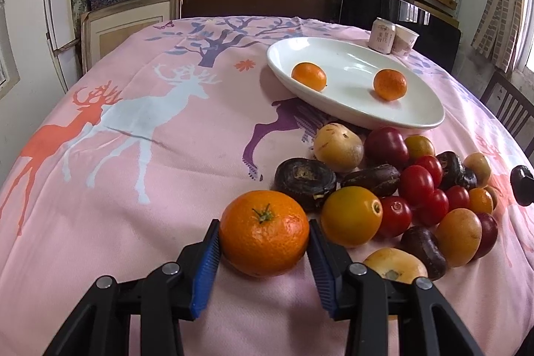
Input: Does the large orange tangerine have to move farther from or closer to the camera to get to the plate at [416, 118]? Format: JSON
Output: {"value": "farther"}
Input: Does the large orange tangerine measure more than 96 millimeters in width? Format: JSON
Output: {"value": false}
Input: Moving the plate at [416, 118] toward the large orange tangerine: up or down, as seen in the picture? Format: JSON
Output: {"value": "down"}
Input: In the photo, does the plate at [416, 118] lie right or left of the large orange tangerine? Format: JSON
Output: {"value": "right"}
